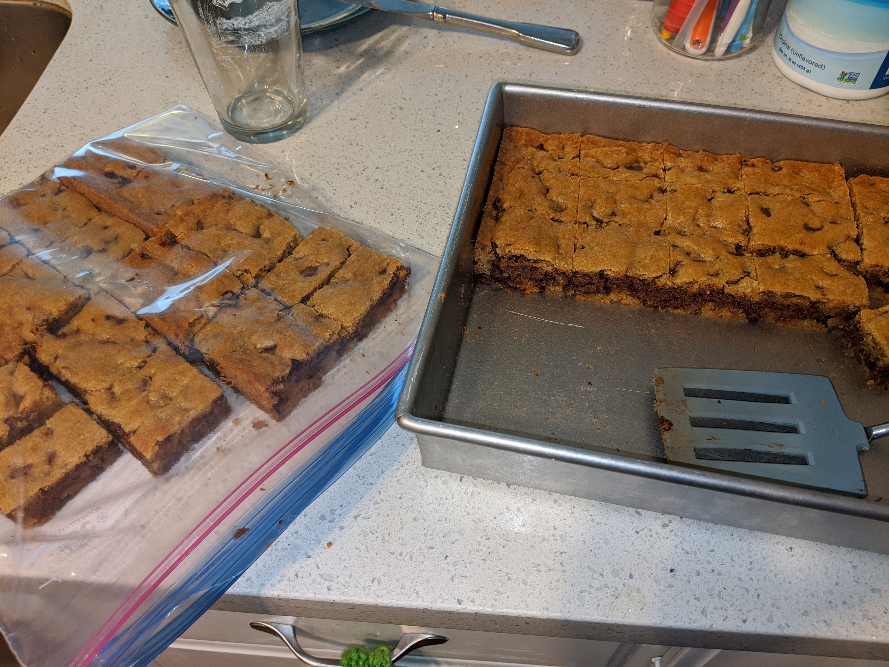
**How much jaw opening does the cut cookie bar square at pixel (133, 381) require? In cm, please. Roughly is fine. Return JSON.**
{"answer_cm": 5}

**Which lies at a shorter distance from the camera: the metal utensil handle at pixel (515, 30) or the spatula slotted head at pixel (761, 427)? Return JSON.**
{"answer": "spatula slotted head"}

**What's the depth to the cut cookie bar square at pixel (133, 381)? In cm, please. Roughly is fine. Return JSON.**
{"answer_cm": 34}

